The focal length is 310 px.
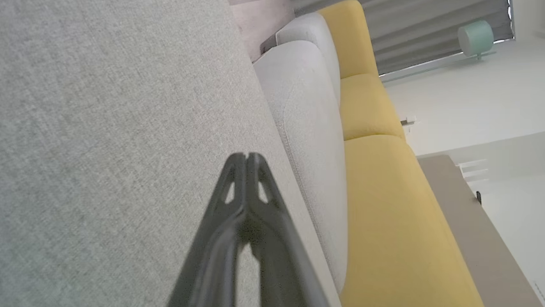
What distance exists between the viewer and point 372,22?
3345 millimetres

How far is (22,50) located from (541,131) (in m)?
2.264

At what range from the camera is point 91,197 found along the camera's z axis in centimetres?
13.8

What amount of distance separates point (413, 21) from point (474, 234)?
266.4 cm

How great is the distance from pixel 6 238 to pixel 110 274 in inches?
1.96

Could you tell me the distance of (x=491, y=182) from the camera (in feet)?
5.946

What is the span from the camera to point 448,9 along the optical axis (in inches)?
125.30

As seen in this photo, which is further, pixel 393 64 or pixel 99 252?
pixel 393 64

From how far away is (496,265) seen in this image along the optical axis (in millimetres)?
1183

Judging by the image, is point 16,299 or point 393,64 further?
point 393,64

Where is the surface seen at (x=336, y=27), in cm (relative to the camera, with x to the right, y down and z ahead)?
(53.9, -107.3, 264.1)

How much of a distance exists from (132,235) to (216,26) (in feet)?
0.782

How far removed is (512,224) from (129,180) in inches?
71.12

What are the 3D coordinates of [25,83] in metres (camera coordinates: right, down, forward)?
(-0.103, -0.029, 0.118)

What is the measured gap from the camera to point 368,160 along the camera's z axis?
4.922ft

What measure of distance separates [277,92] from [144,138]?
0.585 meters

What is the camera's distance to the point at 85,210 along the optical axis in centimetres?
13.4

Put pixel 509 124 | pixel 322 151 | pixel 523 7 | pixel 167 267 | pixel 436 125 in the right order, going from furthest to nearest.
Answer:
pixel 523 7 > pixel 436 125 > pixel 509 124 > pixel 322 151 > pixel 167 267

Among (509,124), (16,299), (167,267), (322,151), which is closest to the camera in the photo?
(16,299)

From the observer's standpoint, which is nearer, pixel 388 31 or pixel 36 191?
pixel 36 191

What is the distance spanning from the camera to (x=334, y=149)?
1.035 m

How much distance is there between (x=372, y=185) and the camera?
4.317 feet

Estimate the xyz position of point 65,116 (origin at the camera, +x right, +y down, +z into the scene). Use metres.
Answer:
(-0.094, -0.017, 0.133)
